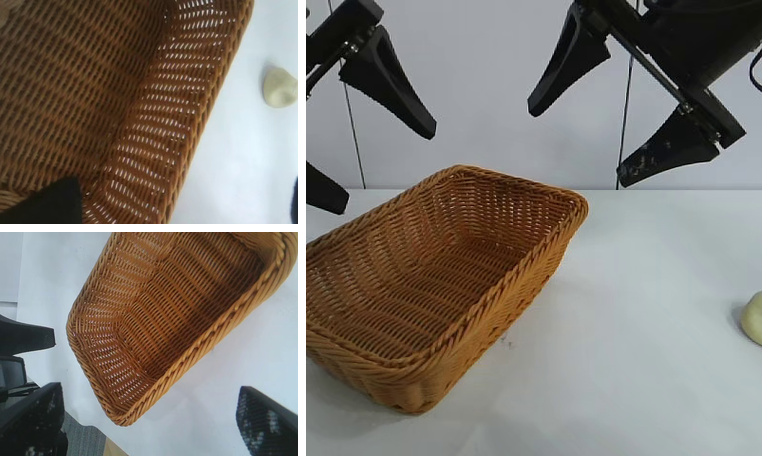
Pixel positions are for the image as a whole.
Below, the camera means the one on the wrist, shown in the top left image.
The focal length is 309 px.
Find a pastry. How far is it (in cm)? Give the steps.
Position in the image: (282, 88)
Opposite edges: (265, 78), (294, 101)
Apparent span = √((294 - 265)² + (101 - 78)²) = 37 px
True span ≈ 5.5 cm
Depth = focal length · true span / apparent span = 309 · 5.5 / 37 = 45.9 cm
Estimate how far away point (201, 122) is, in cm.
25.0
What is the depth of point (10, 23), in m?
0.220
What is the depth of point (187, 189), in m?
0.383
